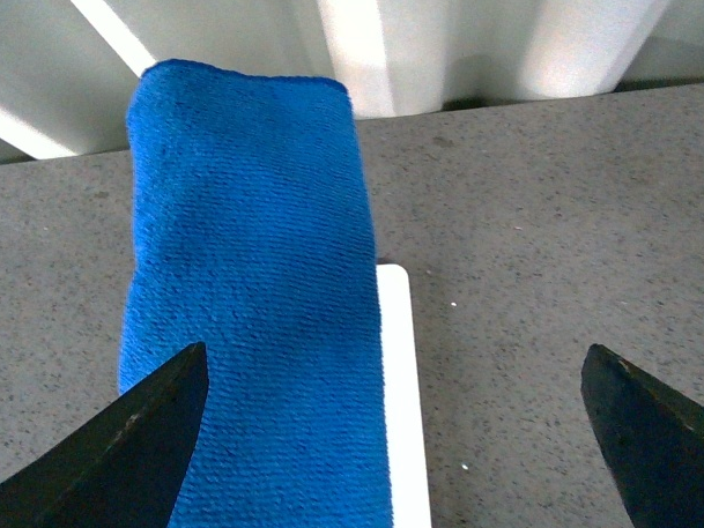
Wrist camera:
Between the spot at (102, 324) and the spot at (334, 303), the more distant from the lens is the spot at (102, 324).
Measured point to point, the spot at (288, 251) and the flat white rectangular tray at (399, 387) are 156 millimetres apart.
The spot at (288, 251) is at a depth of 172 millimetres.
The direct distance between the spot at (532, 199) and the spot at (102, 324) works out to 329 millimetres.
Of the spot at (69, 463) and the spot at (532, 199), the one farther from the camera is the spot at (532, 199).
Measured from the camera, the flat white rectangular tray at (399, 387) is 293 millimetres away.
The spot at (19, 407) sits 330 millimetres from the camera.
